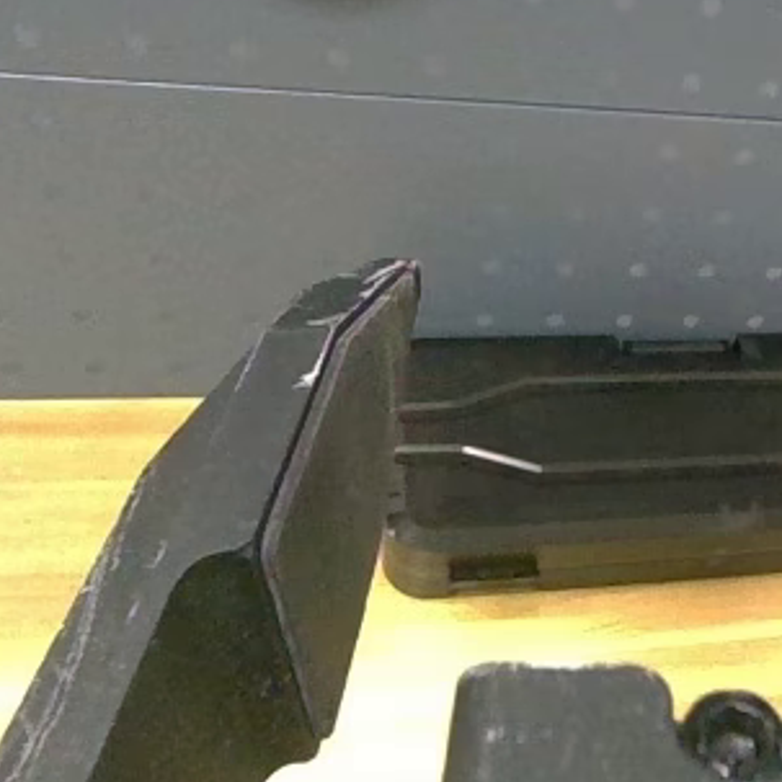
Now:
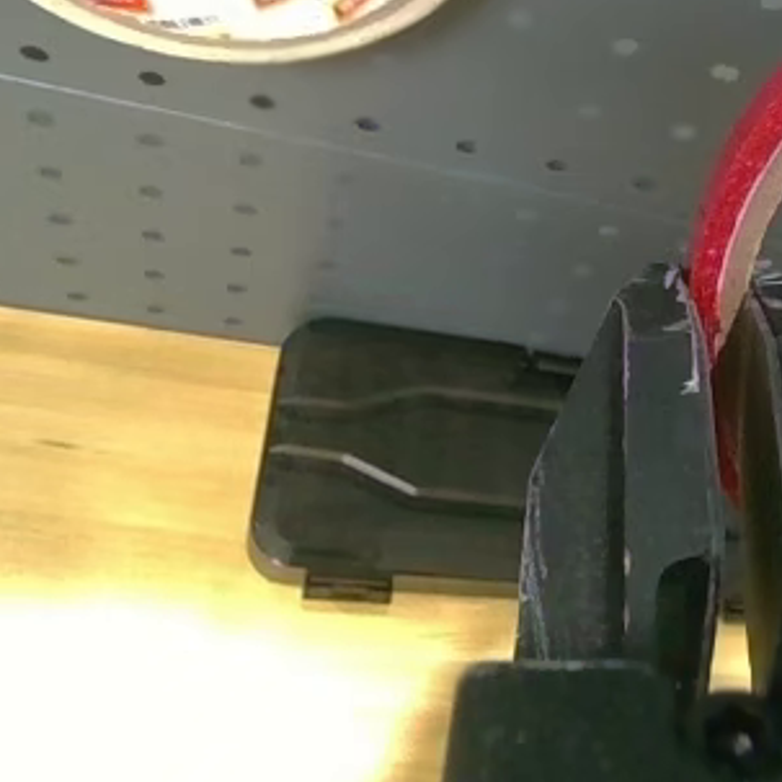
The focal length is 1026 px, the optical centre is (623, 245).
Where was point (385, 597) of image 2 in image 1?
[534, 583]
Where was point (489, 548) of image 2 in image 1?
[624, 511]
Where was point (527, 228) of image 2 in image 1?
[593, 165]
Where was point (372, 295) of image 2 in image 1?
[461, 295]
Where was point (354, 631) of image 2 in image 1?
[511, 635]
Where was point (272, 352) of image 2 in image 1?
hidden
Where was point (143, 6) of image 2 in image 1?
out of view
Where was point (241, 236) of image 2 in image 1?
[330, 239]
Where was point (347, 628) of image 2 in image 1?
[502, 634]
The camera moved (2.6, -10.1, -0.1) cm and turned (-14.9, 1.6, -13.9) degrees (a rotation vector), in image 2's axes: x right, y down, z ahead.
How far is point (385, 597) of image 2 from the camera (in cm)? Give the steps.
Match in image 1: (534, 583)
Lens distortion: small
Corrected for the turn = (534, 583) rotated by (14.9, -1.6, 13.9) degrees = (466, 275)
Disparity in y = 275 - 597 = -322 px
Pixels from centre = 275 - 245 = 30 px
Depth = (focal length * move down - pixels from centre * move ahead) / disparity = (1026 * (-10.1) - 30 * (-0.1)) / (-322) = (-10362.6 - (-3)) / (-322) = -10359.6 / (-322) = 32.2 cm
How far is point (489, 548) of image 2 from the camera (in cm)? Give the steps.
Match in image 1: (624, 511)
Lens distortion: small
Corrected for the turn = (624, 511) rotated by (14.9, -1.6, 13.9) degrees = (566, 230)
Disparity in y = 230 - 548 = -318 px
Pixels from centre = 230 - 245 = -15 px
Depth = (focal length * move down - pixels from centre * move ahead) / disparity = (1026 * (-10.1) - (-15) * (-0.1)) / (-318) = (-10362.6 - 1.5) / (-318) = -10364.1 / (-318) = 32.6 cm
